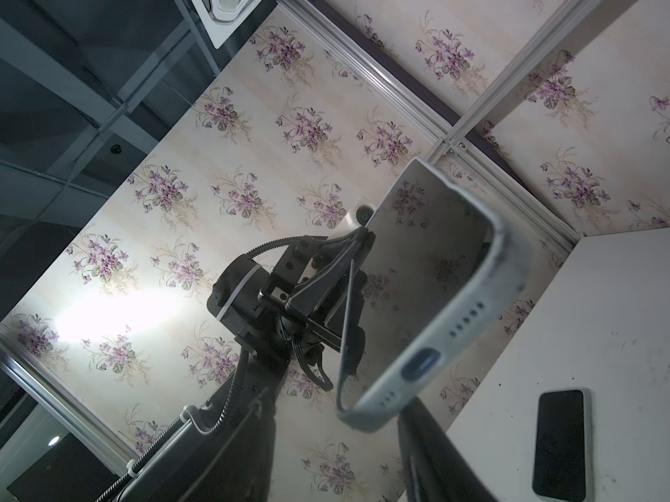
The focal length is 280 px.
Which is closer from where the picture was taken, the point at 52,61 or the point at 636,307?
the point at 636,307

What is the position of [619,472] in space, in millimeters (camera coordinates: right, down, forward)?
(344, 250, 343)

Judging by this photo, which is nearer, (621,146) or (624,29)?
(624,29)

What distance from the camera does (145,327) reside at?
0.674 metres

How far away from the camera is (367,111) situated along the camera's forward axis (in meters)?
0.730

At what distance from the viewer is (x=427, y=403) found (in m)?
0.694

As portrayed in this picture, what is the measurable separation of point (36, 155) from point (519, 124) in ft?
9.792

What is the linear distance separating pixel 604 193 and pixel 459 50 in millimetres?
404

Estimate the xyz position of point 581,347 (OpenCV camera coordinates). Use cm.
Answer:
(42.7, 15.5, 49.1)

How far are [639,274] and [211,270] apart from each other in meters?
0.850

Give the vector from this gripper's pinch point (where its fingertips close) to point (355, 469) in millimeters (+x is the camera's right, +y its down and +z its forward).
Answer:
(51, 438, 581)

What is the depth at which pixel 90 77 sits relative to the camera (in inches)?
81.45

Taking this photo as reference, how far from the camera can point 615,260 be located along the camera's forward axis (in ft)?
1.786

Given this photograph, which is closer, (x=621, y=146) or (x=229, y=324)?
(x=229, y=324)

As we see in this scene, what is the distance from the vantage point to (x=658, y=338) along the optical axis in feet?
1.311

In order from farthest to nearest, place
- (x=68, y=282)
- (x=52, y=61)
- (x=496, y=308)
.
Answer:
1. (x=52, y=61)
2. (x=68, y=282)
3. (x=496, y=308)

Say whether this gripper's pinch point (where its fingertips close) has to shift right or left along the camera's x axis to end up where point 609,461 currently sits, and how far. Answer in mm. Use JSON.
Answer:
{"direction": "right", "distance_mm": 348}

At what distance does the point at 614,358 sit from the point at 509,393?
0.603ft

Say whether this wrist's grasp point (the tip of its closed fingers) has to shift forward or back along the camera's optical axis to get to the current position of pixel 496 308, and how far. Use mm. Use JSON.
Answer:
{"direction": "back", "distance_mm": 33}

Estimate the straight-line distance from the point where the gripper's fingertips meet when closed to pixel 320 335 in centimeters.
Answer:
14.6

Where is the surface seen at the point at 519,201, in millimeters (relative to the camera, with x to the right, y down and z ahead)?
(464, -116, 709)

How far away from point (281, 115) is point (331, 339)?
643mm

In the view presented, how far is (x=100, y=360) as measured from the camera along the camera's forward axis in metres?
0.663

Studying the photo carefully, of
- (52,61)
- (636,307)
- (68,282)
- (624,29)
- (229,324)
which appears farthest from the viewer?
(52,61)

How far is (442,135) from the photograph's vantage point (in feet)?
2.297

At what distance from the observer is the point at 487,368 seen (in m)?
0.699

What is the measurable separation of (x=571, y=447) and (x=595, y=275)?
332mm
